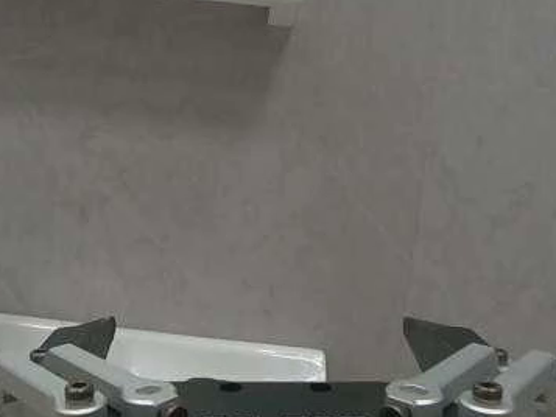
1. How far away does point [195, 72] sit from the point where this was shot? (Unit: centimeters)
The depth is 67.9 centimeters.
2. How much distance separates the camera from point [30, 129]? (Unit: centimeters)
Its depth is about 67.6 centimeters.
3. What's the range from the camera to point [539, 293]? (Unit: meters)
0.727 meters or so.
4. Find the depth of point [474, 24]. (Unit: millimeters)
The depth is 689 millimeters.
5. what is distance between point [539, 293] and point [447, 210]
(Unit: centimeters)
Best guess: 14.5 centimeters.
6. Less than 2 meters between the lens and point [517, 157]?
Yes.
